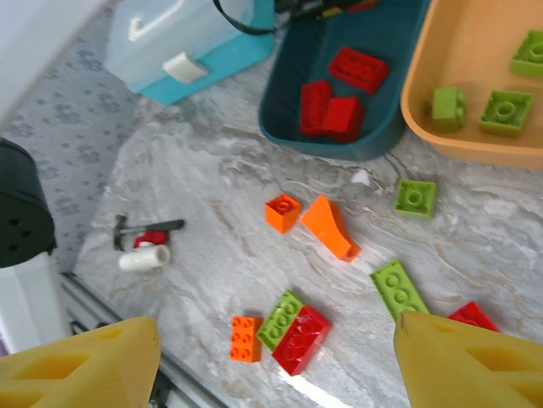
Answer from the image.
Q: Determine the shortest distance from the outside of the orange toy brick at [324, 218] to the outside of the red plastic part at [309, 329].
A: 5.8 cm
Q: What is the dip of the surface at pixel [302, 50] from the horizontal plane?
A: 81°
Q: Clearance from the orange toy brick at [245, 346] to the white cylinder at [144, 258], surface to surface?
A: 16.2 cm
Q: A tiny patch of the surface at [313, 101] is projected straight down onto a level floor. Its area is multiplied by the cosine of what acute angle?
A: 1°
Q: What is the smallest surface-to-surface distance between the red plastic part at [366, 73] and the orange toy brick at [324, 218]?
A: 12.9 cm
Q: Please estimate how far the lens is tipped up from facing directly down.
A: 38°
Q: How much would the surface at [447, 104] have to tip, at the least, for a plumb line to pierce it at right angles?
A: 1°
